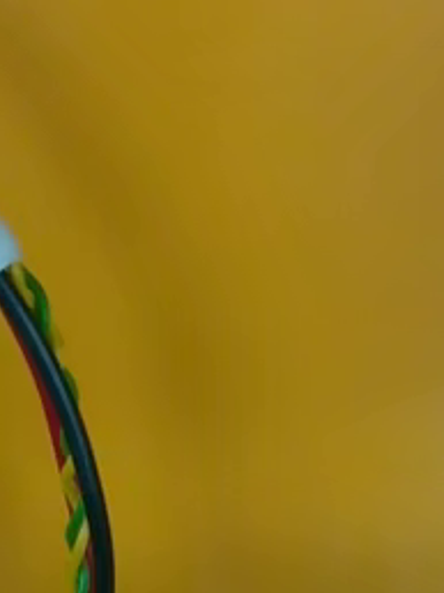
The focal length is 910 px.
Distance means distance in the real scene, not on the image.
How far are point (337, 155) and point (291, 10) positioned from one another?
0.051ft

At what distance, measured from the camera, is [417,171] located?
9.8cm

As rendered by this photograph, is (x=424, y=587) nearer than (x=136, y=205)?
No

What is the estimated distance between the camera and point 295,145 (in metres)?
0.095

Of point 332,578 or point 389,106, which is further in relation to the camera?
point 332,578

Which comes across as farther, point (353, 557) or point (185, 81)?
point (353, 557)

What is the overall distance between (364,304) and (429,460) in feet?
0.073

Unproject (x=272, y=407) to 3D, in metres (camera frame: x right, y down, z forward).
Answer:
(0.006, 0.013, 0.106)

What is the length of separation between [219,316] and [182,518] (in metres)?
0.027

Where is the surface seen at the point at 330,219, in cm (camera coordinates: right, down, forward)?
(1.1, -0.8, 9.9)

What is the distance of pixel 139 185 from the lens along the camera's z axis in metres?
0.095

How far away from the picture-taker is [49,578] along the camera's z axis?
0.112m

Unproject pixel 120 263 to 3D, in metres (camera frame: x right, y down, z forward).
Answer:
(-0.011, -0.004, 0.098)

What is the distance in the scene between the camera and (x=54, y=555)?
11.1 cm

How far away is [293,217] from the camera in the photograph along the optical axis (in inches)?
3.87

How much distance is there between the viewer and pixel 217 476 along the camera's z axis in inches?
4.29

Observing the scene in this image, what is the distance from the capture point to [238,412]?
0.348 feet

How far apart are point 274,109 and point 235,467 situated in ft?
0.139

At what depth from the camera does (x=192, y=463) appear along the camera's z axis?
0.108m

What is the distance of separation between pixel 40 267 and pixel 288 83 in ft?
0.106
